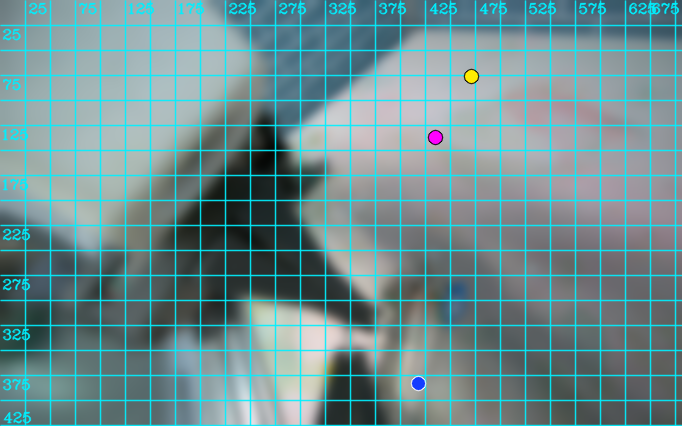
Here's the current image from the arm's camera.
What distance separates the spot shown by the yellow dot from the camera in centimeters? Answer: I'd say 46.5 centimeters.
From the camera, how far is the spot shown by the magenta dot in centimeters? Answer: It's about 41.2 centimeters away.
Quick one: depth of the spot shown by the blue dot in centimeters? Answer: Approximately 23.7 centimeters.
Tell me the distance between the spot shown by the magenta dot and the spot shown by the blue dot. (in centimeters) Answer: 34.3 centimeters or so.
